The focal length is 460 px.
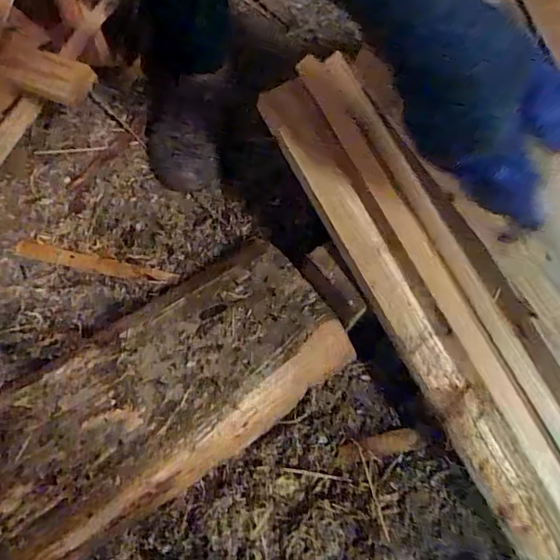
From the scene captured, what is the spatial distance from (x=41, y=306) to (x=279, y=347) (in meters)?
0.25

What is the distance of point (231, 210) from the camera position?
52.3 cm

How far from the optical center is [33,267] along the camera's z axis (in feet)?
1.62

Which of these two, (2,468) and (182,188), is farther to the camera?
(182,188)

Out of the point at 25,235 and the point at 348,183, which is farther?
the point at 25,235

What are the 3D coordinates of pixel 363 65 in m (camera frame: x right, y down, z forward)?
(0.073, -0.187, 0.398)

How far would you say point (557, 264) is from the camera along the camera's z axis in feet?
1.21

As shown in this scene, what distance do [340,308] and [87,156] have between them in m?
0.36

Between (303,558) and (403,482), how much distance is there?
0.346 ft

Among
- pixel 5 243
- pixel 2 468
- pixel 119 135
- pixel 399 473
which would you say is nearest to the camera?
pixel 2 468

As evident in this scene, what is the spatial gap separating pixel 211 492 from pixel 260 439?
0.06 meters

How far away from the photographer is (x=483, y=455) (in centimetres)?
37.2

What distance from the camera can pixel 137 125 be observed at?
572 millimetres

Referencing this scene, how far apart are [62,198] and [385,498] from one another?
462mm

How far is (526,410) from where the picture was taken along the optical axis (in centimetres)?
36.6

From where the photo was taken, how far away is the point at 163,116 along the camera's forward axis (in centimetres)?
56.3

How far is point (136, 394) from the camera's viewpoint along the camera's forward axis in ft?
1.27

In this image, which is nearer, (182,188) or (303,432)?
(303,432)

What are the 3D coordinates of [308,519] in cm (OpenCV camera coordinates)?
(2.4, 20.3, 39.7)

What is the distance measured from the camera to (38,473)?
0.36 m

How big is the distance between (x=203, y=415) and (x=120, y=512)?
9.3 centimetres

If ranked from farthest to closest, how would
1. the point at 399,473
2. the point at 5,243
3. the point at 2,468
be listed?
the point at 5,243 > the point at 399,473 > the point at 2,468

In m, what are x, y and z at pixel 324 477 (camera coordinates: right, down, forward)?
(0.039, 0.172, 0.408)
